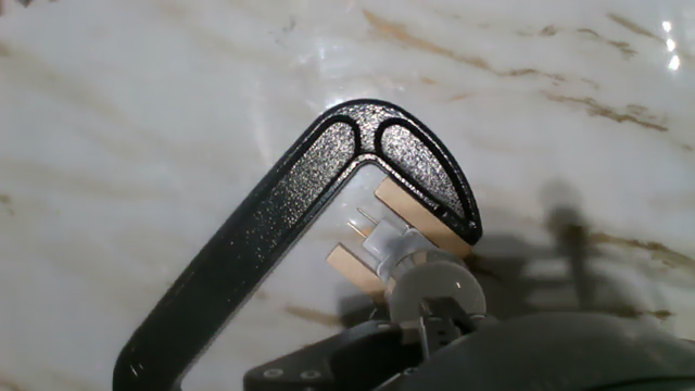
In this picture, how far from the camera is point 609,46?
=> ~35.6cm
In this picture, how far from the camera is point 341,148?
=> ~34.1cm
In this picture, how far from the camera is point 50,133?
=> ~34.3cm
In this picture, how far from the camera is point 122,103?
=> ~34.5cm
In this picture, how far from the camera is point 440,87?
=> ~35.2cm
